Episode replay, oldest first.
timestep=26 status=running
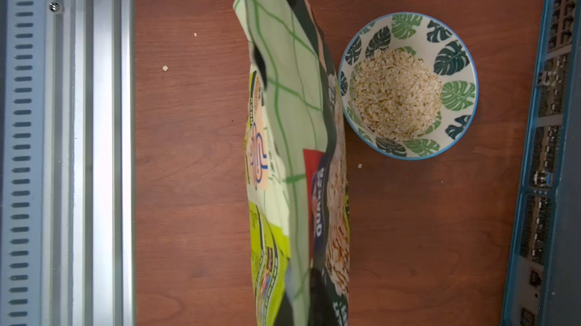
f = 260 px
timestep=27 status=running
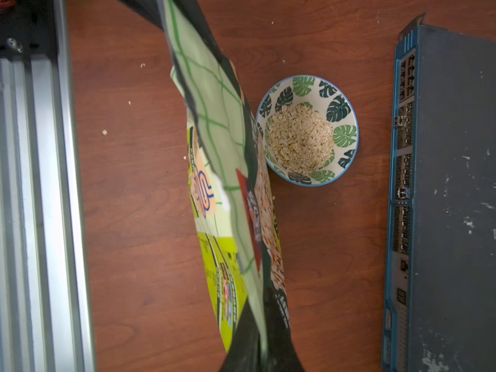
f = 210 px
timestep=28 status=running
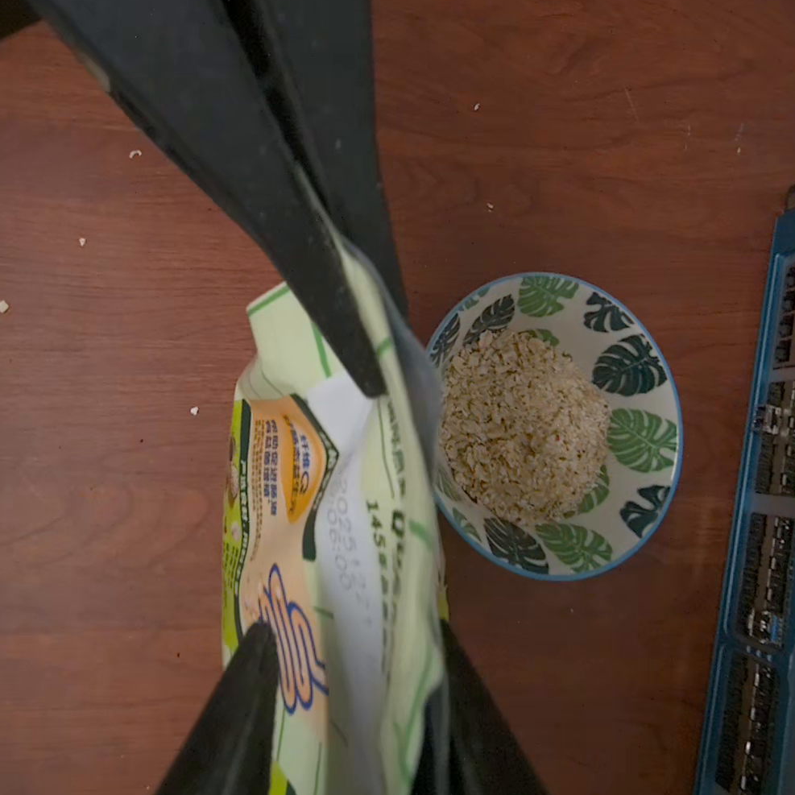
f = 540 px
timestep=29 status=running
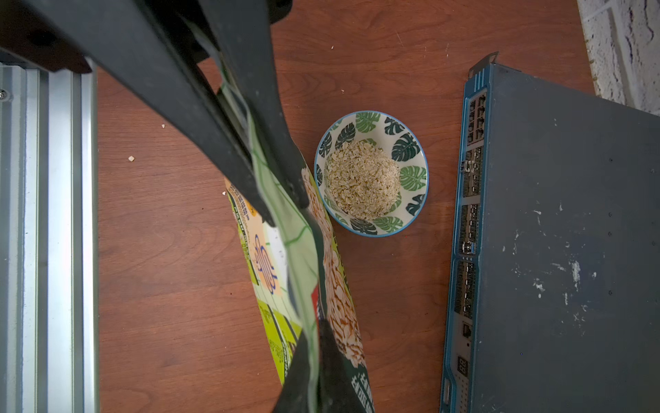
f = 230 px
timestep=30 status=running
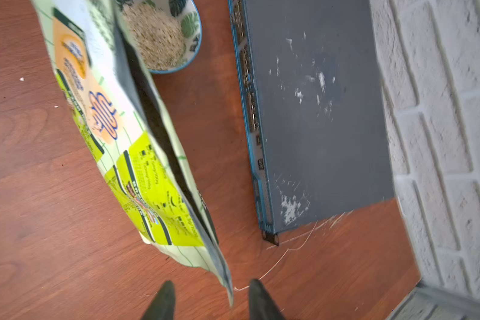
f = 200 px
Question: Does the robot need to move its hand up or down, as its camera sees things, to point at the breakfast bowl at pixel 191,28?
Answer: Up

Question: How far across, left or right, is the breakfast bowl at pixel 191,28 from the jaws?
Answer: 3.2 centimeters to the left

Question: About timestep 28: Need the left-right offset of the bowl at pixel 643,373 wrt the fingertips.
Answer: 13.3 centimeters to the right

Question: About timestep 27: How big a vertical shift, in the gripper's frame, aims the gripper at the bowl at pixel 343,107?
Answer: 5.1 centimeters up

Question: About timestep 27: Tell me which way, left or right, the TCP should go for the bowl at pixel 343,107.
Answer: Right

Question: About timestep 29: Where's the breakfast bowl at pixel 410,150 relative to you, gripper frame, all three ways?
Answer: 10.0 centimeters to the right; 2.2 centimeters up; 19.1 centimeters forward

